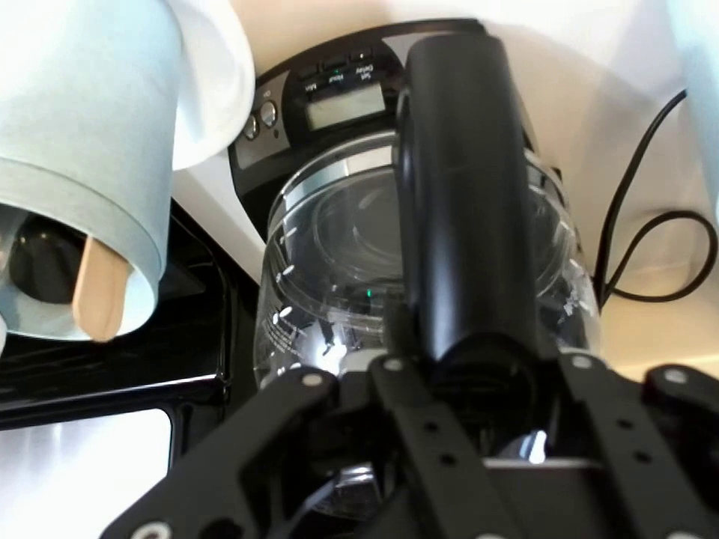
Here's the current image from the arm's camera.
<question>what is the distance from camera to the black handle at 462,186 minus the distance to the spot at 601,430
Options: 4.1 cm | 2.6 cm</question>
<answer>4.1 cm</answer>
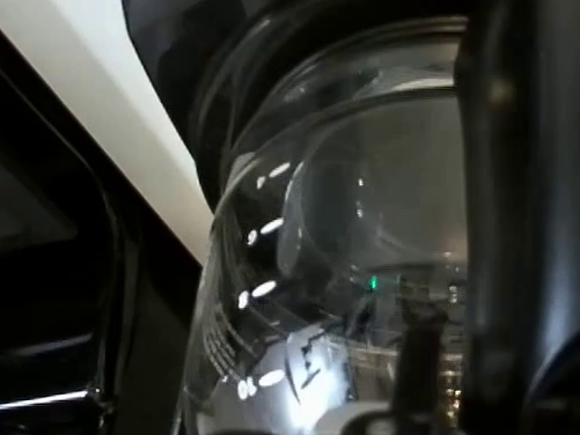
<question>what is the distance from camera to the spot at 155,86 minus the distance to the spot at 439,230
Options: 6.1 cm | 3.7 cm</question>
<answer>6.1 cm</answer>
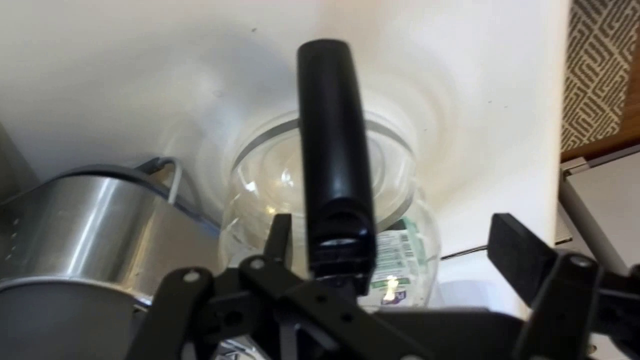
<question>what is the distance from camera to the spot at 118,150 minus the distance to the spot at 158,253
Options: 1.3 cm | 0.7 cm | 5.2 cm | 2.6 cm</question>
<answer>5.2 cm</answer>
